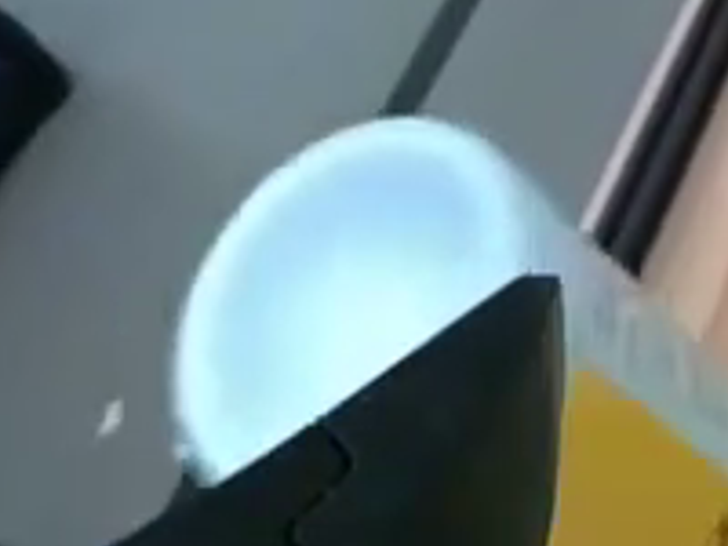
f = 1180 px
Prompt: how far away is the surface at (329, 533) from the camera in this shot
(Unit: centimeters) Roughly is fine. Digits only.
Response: 7

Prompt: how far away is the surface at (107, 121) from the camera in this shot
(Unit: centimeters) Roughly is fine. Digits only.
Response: 229

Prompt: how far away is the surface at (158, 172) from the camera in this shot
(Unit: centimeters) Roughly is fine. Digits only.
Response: 214

